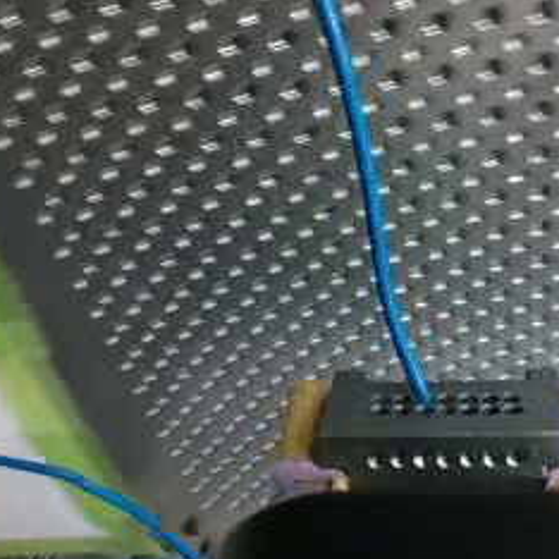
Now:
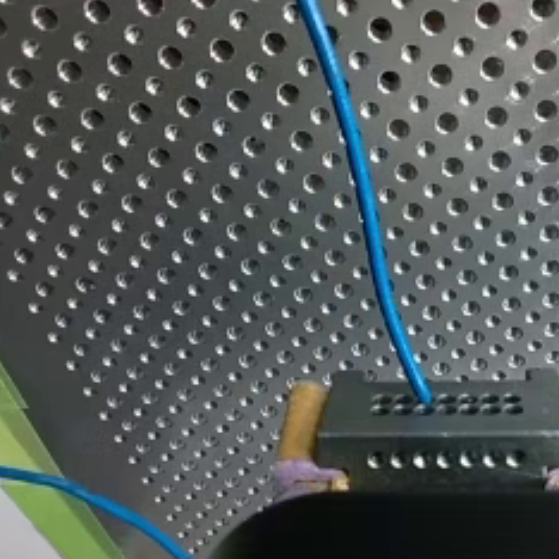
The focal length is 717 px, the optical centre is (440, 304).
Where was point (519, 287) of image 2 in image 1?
[548, 245]
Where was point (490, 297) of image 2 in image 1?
[518, 254]
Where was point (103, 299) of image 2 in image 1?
[133, 247]
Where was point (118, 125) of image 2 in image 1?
[154, 67]
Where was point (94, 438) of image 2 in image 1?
[118, 388]
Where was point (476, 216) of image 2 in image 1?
[509, 170]
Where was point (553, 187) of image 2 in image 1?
out of view
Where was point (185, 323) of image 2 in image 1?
[212, 274]
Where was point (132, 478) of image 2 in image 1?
[154, 430]
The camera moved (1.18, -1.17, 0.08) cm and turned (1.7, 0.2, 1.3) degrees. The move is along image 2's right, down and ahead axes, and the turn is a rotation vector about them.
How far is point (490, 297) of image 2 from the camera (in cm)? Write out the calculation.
In image 1: (518, 254)
Lens distortion: small
Without the rotation = (518, 254) rotated by (-1.7, -0.2, -1.3) degrees = (514, 274)
Shift in x = 514 - 490 = 24 px
Pixels from centre = 514 - 440 = 74 px
Depth = (focal length * move right - pixels from centre * move ahead) / shift = (717 * 1.18 - 74 * 0.08) / 24 = (846.06 - 5.92) / 24 = 840.14 / 24 = 35.0 cm
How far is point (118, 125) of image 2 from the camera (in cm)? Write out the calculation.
In image 1: (154, 67)
Lens distortion: small
Without the rotation = (154, 67) rotated by (-1.7, -0.2, -1.3) degrees = (149, 97)
Shift in x = 149 - 118 = 31 px
Pixels from centre = 149 - 440 = -291 px
Depth = (focal length * move right - pixels from centre * move ahead) / shift = (717 * 1.18 - (-291) * 0.08) / 31 = (846.06 - (-23.28)) / 31 = 869.34 / 31 = 28.0 cm
